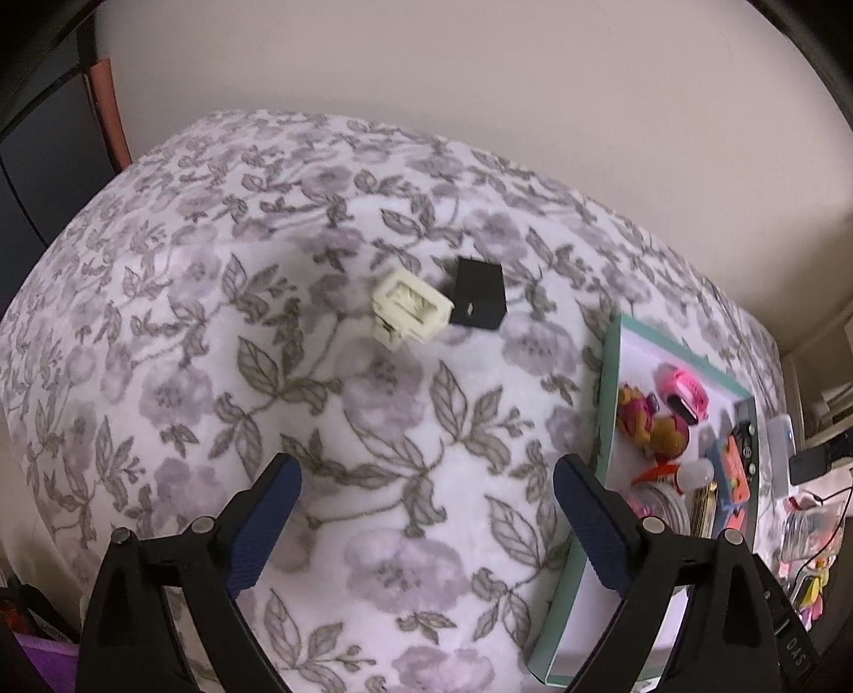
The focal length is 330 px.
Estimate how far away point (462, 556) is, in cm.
18.2
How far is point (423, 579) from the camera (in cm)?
17.3
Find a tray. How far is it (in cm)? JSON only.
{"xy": [608, 395], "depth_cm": 22.3}
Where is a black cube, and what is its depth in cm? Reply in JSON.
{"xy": [477, 293], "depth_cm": 23.8}
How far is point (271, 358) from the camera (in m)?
0.23
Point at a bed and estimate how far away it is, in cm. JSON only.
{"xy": [224, 405], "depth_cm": 20.5}
